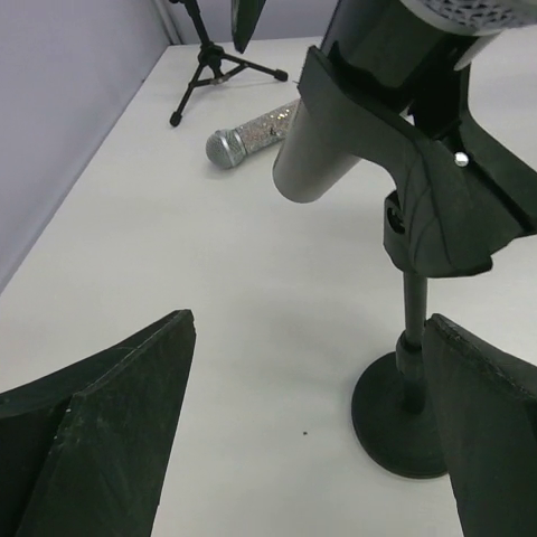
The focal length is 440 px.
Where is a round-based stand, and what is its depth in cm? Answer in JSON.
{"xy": [397, 436], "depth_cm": 35.8}
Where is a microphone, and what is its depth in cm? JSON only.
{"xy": [231, 145], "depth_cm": 57.1}
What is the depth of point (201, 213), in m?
0.568
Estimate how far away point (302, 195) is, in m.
0.234
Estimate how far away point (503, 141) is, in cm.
53.4
